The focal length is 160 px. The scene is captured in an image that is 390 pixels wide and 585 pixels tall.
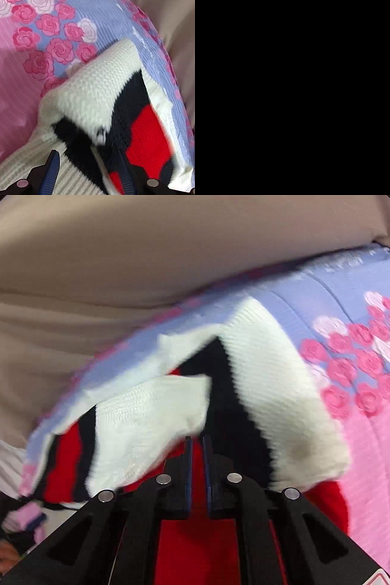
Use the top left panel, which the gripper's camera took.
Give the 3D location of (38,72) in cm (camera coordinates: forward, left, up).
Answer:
(13.9, 5.4, 2.4)

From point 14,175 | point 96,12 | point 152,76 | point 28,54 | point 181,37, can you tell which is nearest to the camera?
point 14,175

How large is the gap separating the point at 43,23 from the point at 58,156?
0.451ft

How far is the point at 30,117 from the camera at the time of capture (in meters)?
0.123

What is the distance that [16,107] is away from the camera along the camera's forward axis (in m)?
0.117

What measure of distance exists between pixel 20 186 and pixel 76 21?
7.56 inches

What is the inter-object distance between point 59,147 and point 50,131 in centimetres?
1.6

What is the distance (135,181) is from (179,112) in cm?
35.4

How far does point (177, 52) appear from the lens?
391 mm

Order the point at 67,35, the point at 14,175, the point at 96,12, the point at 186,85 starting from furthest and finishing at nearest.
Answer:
the point at 186,85 → the point at 96,12 → the point at 67,35 → the point at 14,175

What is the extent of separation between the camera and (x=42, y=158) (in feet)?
0.371

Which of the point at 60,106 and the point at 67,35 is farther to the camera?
the point at 67,35

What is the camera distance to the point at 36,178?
2.98 inches

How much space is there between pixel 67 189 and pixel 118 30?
244mm

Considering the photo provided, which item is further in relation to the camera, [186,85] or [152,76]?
[186,85]

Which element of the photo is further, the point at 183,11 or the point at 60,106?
the point at 183,11

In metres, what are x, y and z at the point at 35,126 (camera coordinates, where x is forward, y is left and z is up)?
(0.124, 0.052, -0.023)

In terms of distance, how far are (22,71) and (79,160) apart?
0.095 meters

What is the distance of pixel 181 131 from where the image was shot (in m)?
0.357

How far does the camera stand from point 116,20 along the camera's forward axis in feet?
0.850

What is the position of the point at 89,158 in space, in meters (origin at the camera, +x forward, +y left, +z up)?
(0.143, 0.008, -0.058)

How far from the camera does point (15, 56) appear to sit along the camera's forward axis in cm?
12.5

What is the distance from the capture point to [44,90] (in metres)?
0.138
